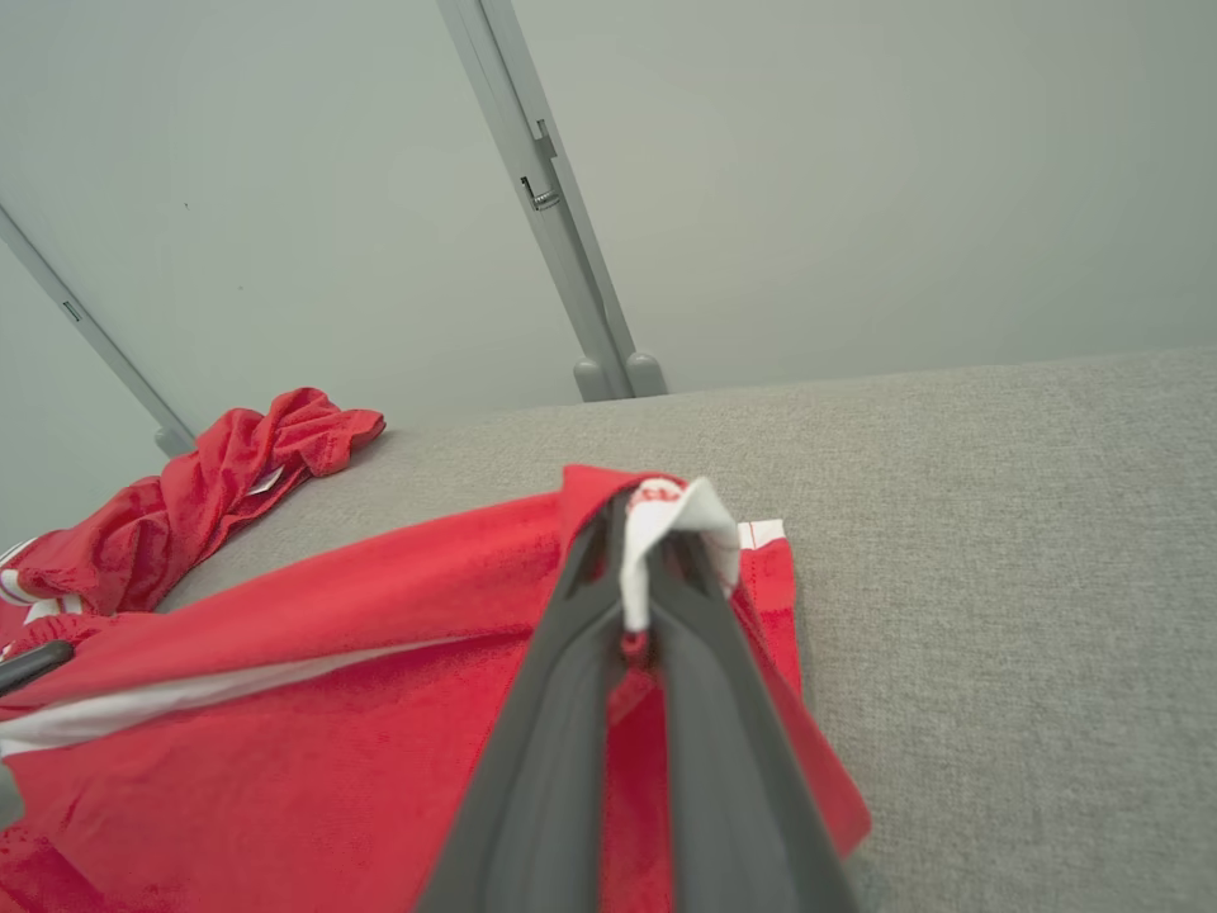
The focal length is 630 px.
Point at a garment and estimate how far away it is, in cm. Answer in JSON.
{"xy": [100, 568], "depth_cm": 31.1}
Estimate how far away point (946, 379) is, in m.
0.293
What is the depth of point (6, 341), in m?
0.963
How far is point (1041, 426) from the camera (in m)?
0.245
